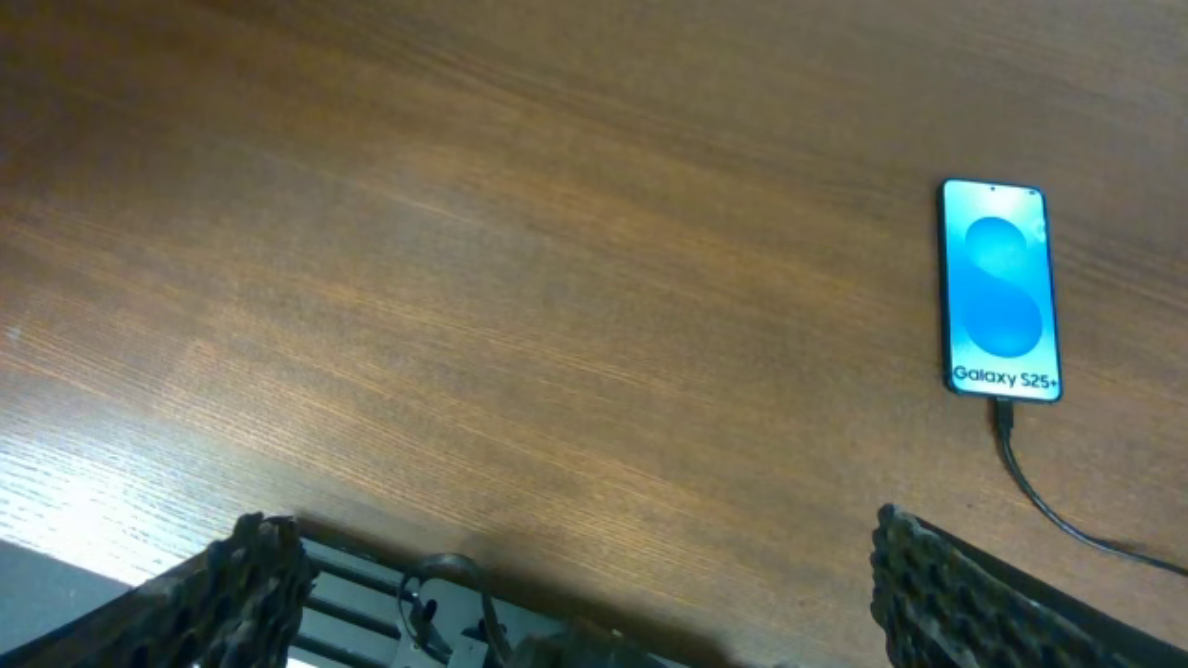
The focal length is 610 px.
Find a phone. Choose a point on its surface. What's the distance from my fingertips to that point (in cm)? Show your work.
Where the fingertips would meet: at (588, 548), depth ≈ 9.5 cm
Phone: at (995, 247), depth ≈ 42.1 cm
Ahead = object depth - fingertip depth = 42.1 - 9.5 = 32.6 cm
Right of the fingertips ≈ 28.3 cm
Down from the fingertips ≈ -9.6 cm
Straight-line distance = √(ahead² + right² + down²) = √(32.6² + 28.3² + (-9.6)²) = 44.2 cm
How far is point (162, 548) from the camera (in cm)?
35.5
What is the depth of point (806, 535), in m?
0.373
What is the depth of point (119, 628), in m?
0.063
